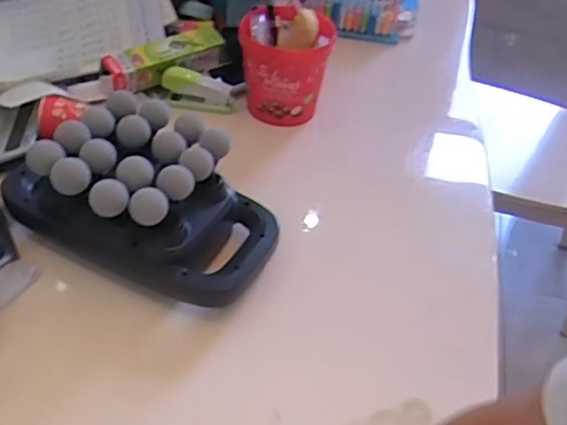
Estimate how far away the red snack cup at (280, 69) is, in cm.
82.3
